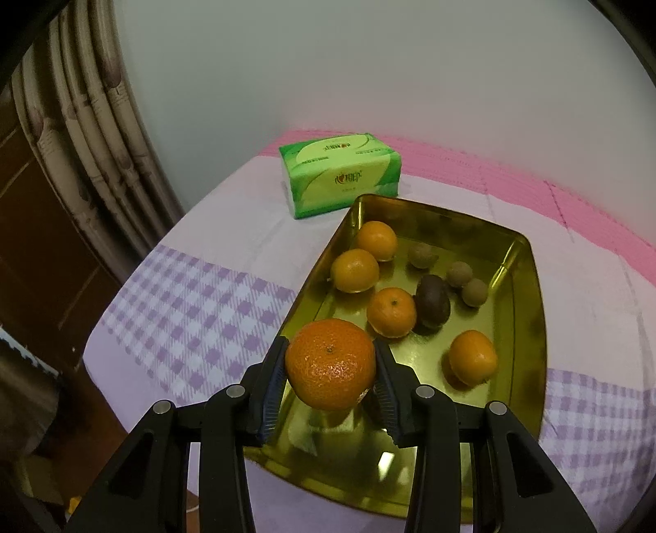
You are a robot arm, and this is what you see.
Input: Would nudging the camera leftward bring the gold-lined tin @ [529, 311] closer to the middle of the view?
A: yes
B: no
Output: B
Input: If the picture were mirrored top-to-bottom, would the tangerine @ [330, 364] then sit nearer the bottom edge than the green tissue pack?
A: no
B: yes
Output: A
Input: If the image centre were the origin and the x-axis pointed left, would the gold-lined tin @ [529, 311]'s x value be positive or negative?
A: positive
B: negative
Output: B
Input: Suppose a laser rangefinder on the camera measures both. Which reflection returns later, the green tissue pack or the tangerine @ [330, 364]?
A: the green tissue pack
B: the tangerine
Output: A
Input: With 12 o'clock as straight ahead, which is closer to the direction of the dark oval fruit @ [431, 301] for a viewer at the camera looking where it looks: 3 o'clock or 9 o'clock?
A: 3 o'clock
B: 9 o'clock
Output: A
